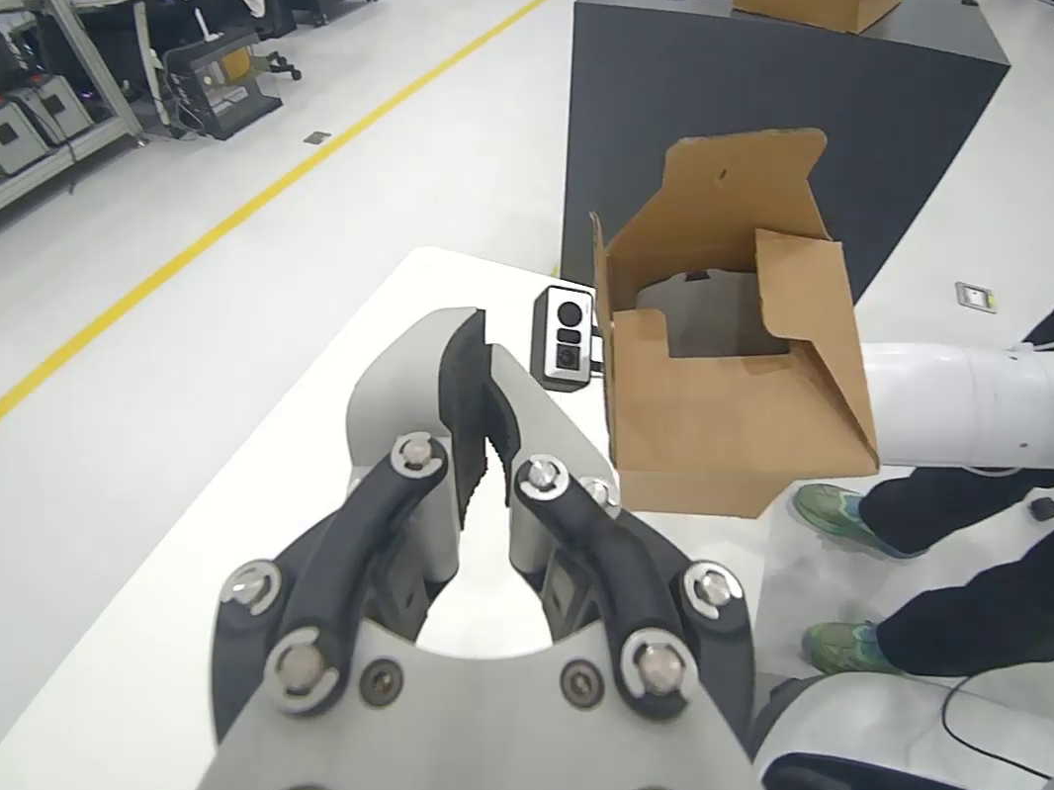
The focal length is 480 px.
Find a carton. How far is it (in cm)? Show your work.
Location: (738, 391)
Endpoints: (604, 345), (851, 308)
Apparent size = √((851 - 604)² + (345 - 308)²) = 250 px
True size ≈ 8.1 cm
Depth = focal length × true size / apparent size = 480 × 8.1 / 250 = 15.6 cm
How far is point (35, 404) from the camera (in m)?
1.50
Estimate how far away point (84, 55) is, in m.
2.26
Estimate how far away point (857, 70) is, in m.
0.76
